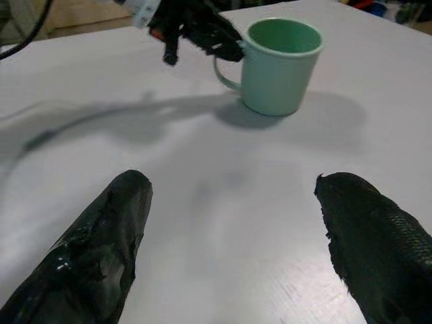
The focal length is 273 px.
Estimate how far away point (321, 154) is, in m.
0.286
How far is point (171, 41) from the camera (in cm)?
26.0
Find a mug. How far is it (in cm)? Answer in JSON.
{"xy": [278, 67], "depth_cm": 27.9}
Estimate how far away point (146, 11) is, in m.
0.240
